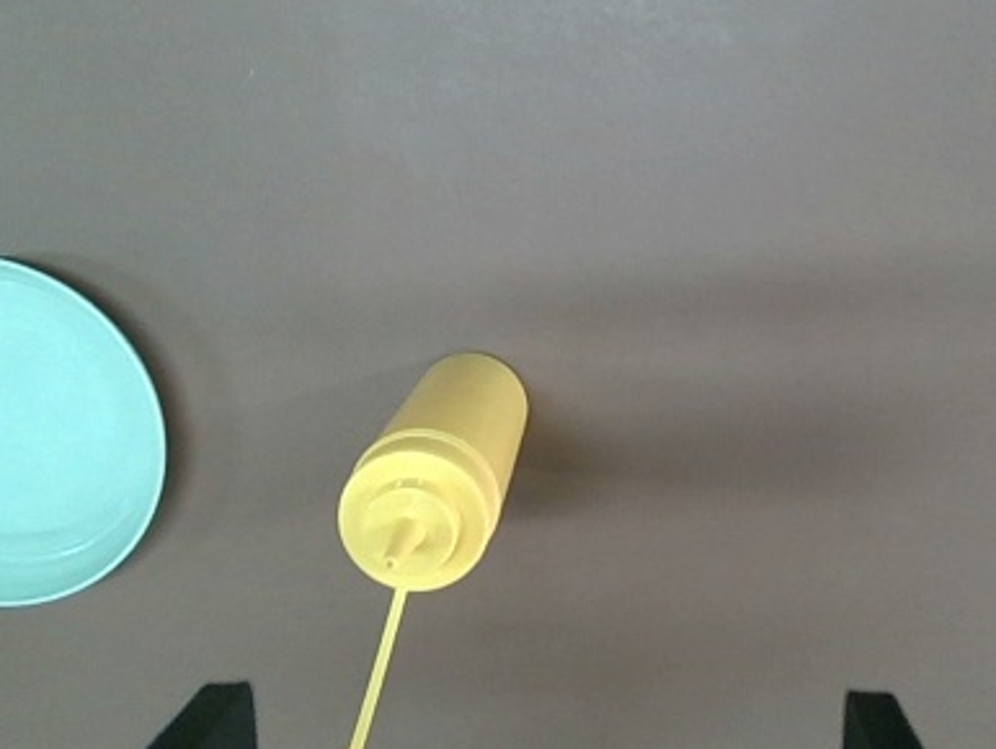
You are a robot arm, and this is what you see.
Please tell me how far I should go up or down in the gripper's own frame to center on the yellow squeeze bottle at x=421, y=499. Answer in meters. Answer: down by 0.026 meters
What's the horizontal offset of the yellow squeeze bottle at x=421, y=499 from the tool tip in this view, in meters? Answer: left by 0.067 meters
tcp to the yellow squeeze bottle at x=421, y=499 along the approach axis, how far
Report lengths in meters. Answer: 0.226 meters
